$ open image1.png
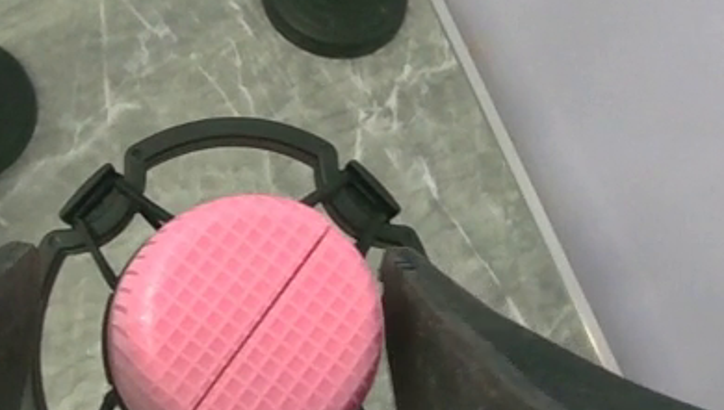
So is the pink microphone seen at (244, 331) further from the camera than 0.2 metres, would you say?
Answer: nope
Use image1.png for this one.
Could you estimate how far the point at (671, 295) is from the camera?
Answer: 0.536 metres
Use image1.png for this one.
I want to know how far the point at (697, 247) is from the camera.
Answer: 0.502 metres
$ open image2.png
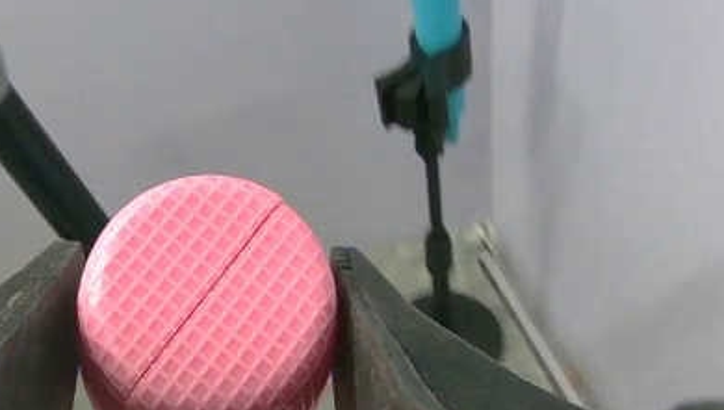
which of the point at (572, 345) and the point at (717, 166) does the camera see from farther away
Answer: the point at (572, 345)
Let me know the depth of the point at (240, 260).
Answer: 0.122 metres
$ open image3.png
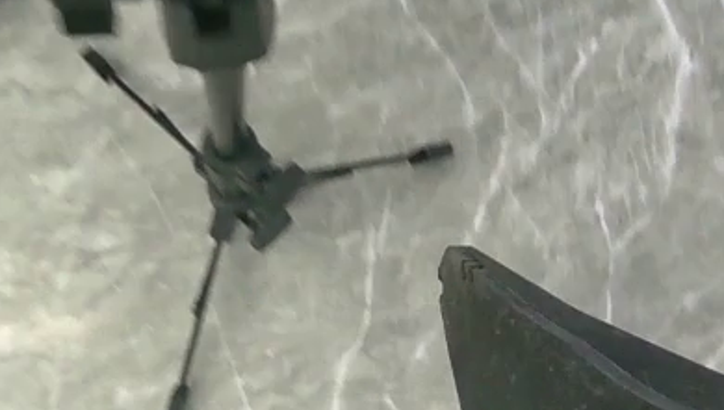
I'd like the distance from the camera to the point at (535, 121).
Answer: 0.446 metres
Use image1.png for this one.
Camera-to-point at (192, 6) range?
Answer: 0.571 metres
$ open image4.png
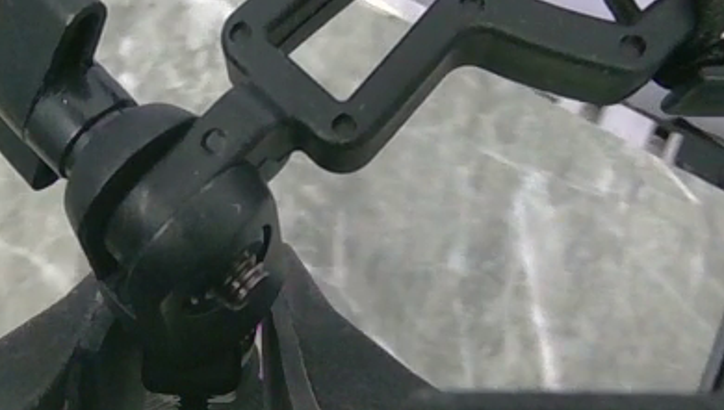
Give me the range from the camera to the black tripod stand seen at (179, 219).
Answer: 0.106 metres
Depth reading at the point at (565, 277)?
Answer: 0.314 metres
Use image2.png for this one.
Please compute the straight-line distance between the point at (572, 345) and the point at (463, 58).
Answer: 0.334 metres
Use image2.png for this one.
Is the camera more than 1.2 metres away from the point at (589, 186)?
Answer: nope
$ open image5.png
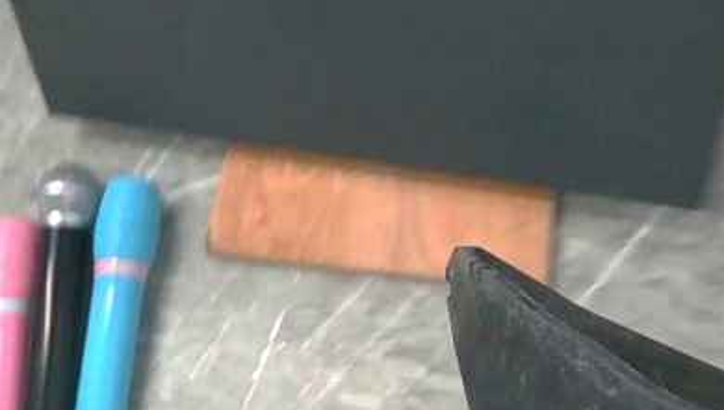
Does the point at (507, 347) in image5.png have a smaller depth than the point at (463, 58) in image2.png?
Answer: yep
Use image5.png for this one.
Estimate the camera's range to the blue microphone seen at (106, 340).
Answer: 0.513 metres
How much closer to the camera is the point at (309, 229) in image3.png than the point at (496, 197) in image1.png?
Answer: 0.156 metres
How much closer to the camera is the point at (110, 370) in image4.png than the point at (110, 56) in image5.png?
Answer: 0.427 metres
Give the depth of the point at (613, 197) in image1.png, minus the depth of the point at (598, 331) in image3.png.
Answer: 0.451 metres
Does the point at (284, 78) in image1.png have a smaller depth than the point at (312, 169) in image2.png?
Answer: yep
